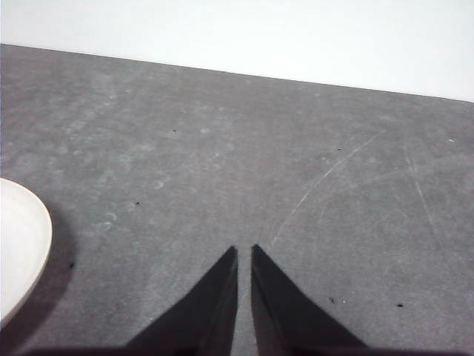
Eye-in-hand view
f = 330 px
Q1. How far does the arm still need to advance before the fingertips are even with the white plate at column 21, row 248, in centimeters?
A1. About 10.9 centimeters

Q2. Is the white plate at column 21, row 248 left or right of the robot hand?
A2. Left

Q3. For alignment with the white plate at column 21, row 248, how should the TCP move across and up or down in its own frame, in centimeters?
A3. Left by 16.5 centimeters; down by 6.8 centimeters

